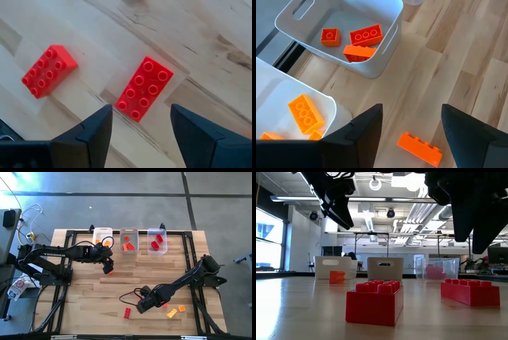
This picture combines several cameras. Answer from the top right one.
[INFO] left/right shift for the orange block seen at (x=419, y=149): Right 17 mm
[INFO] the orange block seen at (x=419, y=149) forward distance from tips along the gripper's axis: 77 mm
